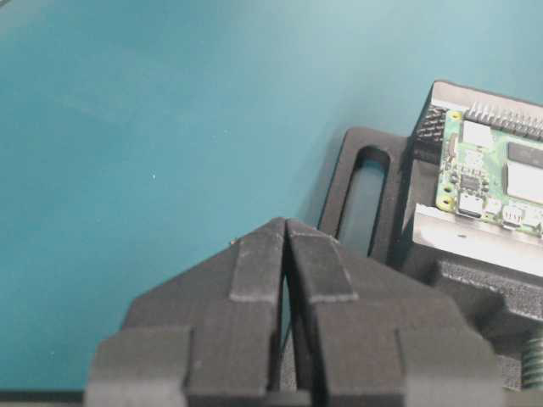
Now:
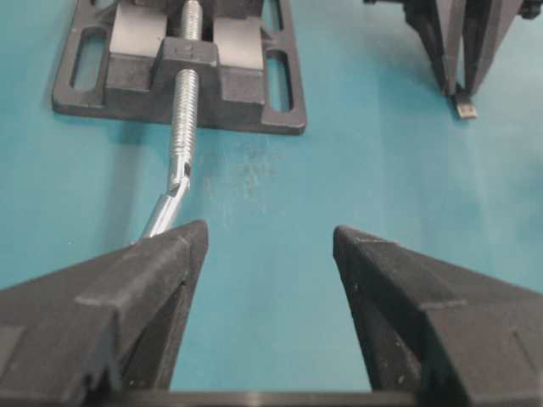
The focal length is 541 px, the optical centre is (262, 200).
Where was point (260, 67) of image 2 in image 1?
out of view
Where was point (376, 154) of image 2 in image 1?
out of view
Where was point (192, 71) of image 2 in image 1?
out of view
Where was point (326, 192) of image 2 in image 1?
out of view
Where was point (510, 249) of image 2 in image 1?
out of view
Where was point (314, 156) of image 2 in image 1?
out of view
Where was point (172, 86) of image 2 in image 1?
out of view
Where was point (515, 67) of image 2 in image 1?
out of view
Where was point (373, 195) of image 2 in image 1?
out of view
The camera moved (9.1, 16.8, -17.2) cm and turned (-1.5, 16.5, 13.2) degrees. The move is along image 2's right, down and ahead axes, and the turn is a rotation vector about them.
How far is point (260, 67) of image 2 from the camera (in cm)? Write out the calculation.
Same point in image 1: out of view, so can't triangulate
Estimated depth ≈ 34.3 cm
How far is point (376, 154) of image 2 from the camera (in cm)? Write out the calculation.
Same point in image 1: out of view, so can't triangulate
Estimated depth ≈ 35.4 cm
